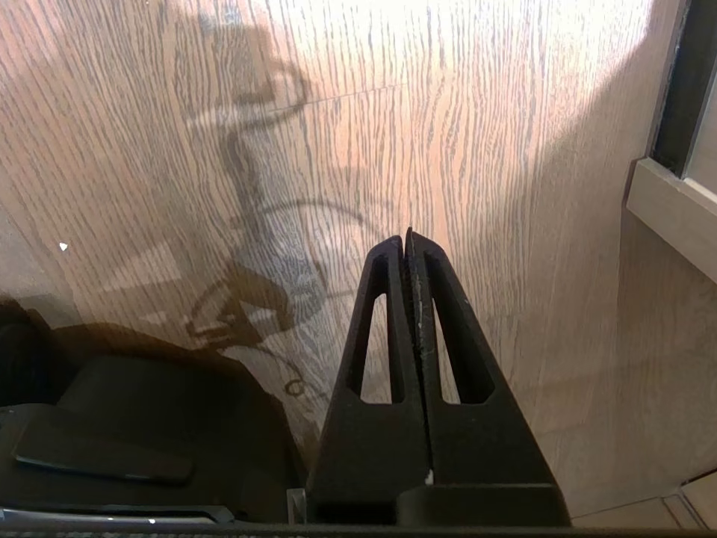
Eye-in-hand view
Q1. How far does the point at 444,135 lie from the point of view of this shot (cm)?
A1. 45.4

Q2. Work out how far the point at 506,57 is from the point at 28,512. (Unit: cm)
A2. 49.1

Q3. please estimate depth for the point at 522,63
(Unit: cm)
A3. 42.5

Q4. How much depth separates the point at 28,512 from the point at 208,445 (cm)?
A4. 12.3

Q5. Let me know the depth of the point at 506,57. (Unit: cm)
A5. 42.0

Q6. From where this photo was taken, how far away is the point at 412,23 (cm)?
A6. 39.2

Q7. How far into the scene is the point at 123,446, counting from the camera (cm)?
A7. 35.4

